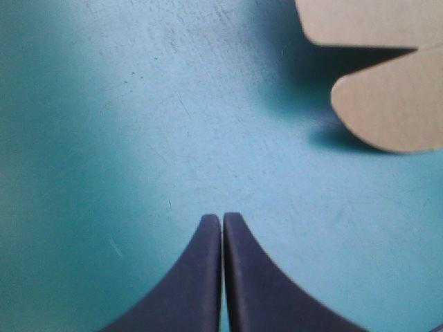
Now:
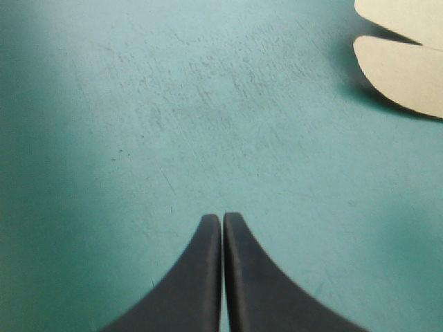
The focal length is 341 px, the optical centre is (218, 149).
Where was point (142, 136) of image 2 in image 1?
[155, 58]
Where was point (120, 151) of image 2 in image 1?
[133, 73]
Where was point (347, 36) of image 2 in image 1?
out of view
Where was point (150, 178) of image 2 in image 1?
[165, 102]
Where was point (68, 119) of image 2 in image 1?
[76, 38]
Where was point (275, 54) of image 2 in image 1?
out of view
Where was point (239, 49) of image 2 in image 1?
out of view
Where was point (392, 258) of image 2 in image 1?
[419, 187]
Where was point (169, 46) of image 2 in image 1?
out of view
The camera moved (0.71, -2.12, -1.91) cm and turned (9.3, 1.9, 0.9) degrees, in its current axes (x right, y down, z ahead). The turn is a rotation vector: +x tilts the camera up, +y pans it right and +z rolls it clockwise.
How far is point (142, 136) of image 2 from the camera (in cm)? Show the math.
In image 1: (155, 58)
Lens distortion: small
Corrected for the turn = (155, 58) rotated by (-9.3, -1.9, -0.9) degrees = (144, 116)
Shift in y = 116 - 136 = -20 px
Pixels from centre = 116 - 149 = -33 px
Depth = (focal length * move down - pixels from centre * move ahead) / shift = (341 * (-2.12) - (-33) * (-1.91)) / (-20) = (-722.92 - 63.03) / (-20) = -785.95 / (-20) = 39.3 cm
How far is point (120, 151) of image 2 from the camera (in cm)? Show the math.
In image 1: (133, 73)
Lens distortion: small
Corrected for the turn = (133, 73) rotated by (-9.3, -1.9, -0.9) degrees = (122, 131)
Shift in y = 131 - 151 = -20 px
Pixels from centre = 131 - 149 = -18 px
Depth = (focal length * move down - pixels from centre * move ahead) / shift = (341 * (-2.12) - (-18) * (-1.91)) / (-20) = (-722.92 - 34.38) / (-20) = -757.3 / (-20) = 37.9 cm
